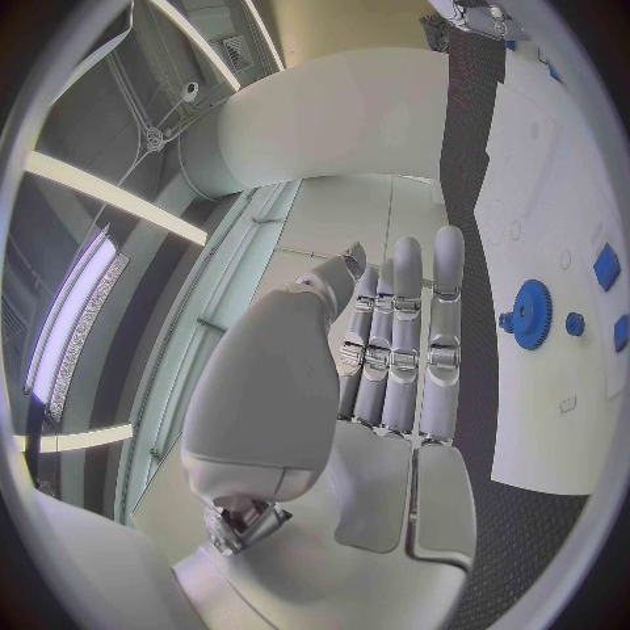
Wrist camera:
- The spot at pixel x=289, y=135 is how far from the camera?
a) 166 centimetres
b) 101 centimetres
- b
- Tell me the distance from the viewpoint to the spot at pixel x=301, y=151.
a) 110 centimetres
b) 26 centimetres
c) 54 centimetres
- a
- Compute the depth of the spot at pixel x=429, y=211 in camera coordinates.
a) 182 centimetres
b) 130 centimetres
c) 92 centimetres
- b
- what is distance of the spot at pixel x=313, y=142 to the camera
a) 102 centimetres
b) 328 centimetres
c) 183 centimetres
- a
